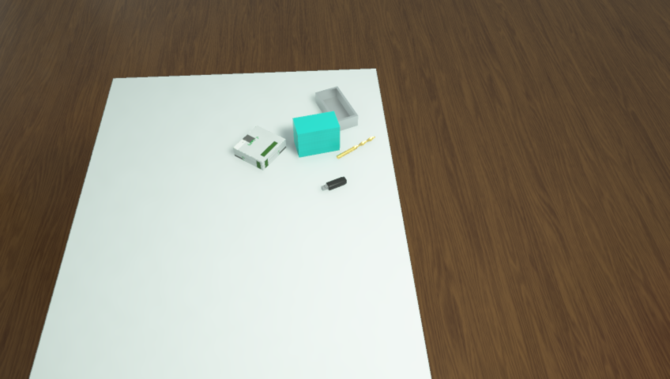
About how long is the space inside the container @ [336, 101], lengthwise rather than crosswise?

about 9 centimeters

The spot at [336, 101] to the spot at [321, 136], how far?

about 16 centimeters

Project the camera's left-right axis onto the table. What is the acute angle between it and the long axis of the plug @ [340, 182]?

about 27°

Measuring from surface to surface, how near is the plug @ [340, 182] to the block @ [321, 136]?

about 8 centimeters

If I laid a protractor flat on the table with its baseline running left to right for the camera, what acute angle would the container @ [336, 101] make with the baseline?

about 66°

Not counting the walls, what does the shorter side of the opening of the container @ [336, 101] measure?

about 4 centimeters

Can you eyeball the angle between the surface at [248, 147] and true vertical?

about 90°

